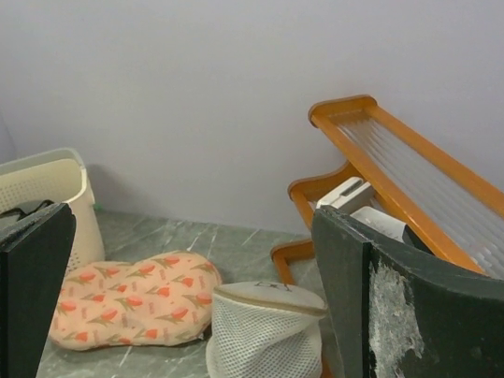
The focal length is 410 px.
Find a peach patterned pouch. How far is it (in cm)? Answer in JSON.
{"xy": [137, 304], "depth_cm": 67.9}
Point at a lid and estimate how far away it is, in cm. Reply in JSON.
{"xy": [270, 295], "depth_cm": 55.8}
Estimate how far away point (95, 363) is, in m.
0.642
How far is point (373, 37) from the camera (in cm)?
62.0
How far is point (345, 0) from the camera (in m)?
0.610
